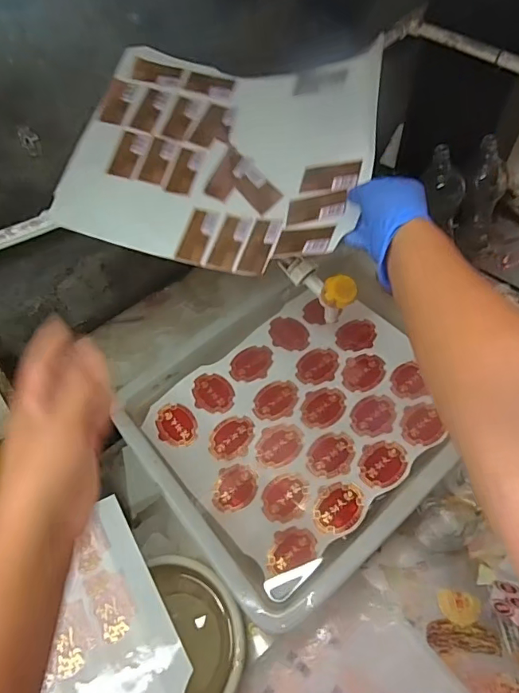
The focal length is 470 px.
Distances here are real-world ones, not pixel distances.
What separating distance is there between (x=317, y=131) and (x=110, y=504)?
0.518 metres

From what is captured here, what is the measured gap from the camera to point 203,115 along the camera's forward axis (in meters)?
0.625

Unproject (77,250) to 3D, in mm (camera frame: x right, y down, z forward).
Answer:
(-311, -164, 801)

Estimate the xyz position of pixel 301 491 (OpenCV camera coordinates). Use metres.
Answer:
(0.054, 0.185, 0.602)

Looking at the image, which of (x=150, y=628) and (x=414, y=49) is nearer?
(x=150, y=628)

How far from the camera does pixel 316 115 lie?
55.8 centimetres

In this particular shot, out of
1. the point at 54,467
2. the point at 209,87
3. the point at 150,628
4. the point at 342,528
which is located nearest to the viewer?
the point at 54,467

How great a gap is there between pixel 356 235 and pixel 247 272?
5.10 inches

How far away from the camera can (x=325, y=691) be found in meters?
0.566

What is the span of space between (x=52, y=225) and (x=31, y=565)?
1.443 feet

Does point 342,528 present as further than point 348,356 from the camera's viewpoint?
No

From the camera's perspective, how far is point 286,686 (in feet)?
1.871

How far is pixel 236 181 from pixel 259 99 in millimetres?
123

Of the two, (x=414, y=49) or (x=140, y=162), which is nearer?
(x=140, y=162)

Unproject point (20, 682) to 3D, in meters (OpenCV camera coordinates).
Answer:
(-0.126, 0.176, 0.246)

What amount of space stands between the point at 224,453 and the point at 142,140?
16.94 inches

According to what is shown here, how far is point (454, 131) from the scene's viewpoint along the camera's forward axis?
0.859 m

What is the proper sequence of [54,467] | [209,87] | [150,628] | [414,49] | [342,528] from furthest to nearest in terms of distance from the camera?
[414,49], [209,87], [342,528], [150,628], [54,467]

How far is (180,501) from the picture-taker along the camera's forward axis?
57.0 centimetres

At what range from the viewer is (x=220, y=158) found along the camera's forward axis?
0.598m

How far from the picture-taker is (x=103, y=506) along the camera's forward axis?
0.588m

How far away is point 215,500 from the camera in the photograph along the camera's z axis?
0.621 m

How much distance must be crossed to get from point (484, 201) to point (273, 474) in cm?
67.3
